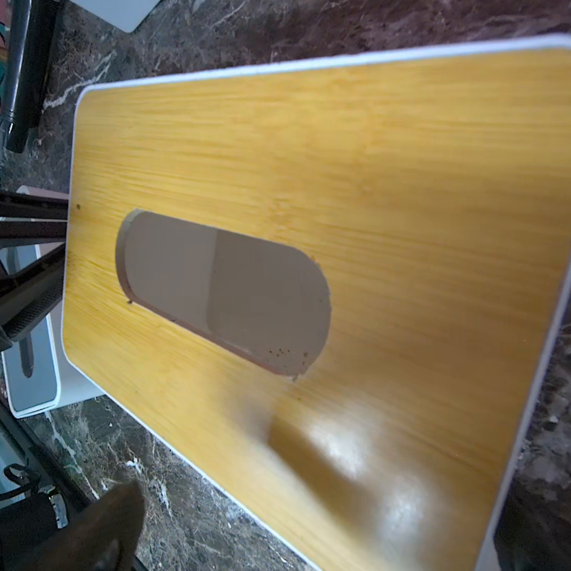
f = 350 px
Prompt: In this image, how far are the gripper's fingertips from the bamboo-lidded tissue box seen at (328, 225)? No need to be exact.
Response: 7 centimeters

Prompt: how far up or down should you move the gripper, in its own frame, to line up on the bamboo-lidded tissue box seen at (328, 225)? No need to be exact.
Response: up: 6 centimeters

